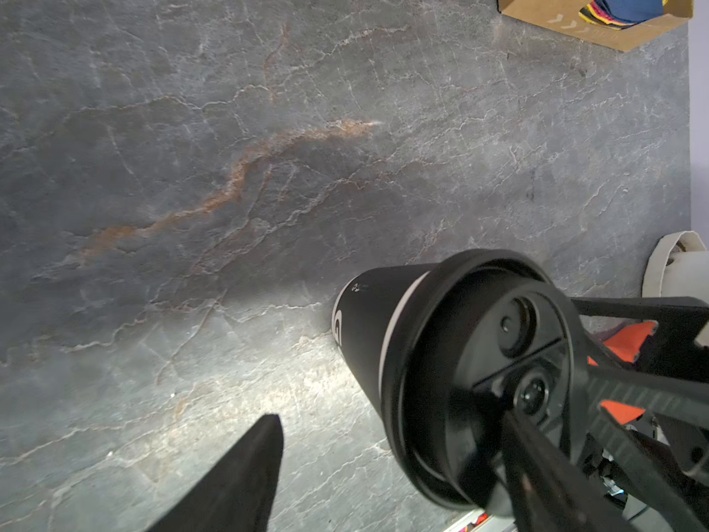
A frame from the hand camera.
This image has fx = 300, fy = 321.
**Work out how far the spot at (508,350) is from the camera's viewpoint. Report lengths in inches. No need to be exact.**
About 4 in

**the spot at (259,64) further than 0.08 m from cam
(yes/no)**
Yes

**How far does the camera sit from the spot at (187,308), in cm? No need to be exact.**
About 17 cm

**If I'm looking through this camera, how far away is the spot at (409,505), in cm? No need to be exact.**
About 23 cm

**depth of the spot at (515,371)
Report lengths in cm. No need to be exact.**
About 9 cm

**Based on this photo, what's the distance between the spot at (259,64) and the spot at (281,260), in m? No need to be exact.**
About 0.10 m

